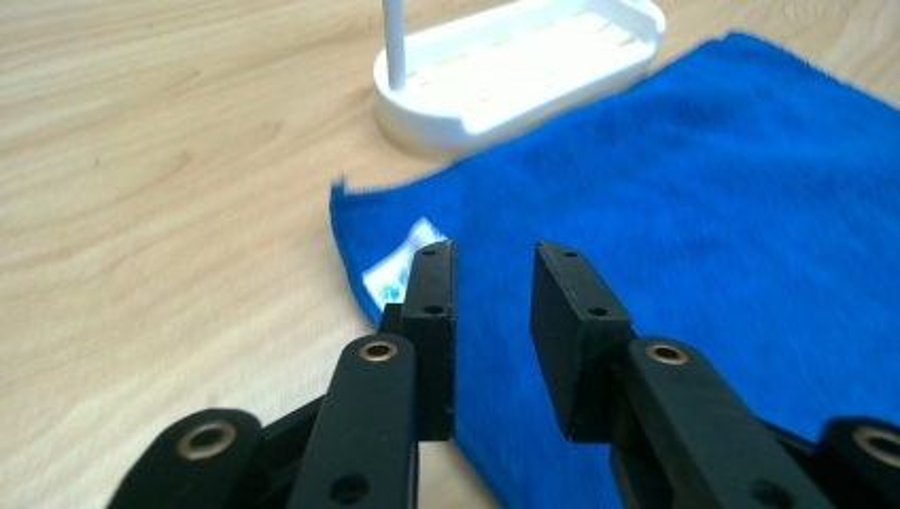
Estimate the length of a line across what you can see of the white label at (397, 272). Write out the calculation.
Actual size ≈ 3.8 cm
Opposite edges: (371, 299), (439, 231)
Apparent size = √((439 - 371)² + (299 - 231)²) = 96 px
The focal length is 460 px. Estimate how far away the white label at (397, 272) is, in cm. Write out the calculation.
Distance from the camera = focal length × actual size / apparent size = 460 × 3.8 / 96 = 18.2 cm
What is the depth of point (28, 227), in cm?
17.7
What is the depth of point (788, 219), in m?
0.19
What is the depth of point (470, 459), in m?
0.13
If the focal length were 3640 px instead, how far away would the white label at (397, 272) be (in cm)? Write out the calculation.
Distance from the camera = focal length × actual size / apparent size = 3640 × 3.8 / 96 = 144.1 cm
